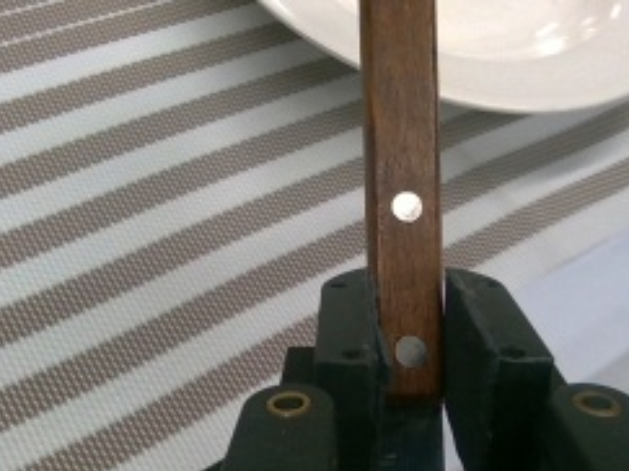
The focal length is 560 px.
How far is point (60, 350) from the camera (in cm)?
16.1
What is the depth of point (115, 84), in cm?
19.6
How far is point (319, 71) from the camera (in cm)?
21.7
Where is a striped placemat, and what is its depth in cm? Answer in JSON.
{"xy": [99, 148], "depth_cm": 18.6}
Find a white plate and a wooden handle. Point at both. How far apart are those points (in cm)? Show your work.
White plate: at (537, 55), depth ≈ 22.0 cm
Wooden handle: at (415, 329), depth ≈ 9.8 cm
Offset in the image plane ≈ 12.1 cm
Depth offset = 22.0 - 9.8 = 12.2 cm
Straight-line distance = √(offset in the image plane² + depth offset²) = √(12.1² + 12.2²) = 17.2 cm
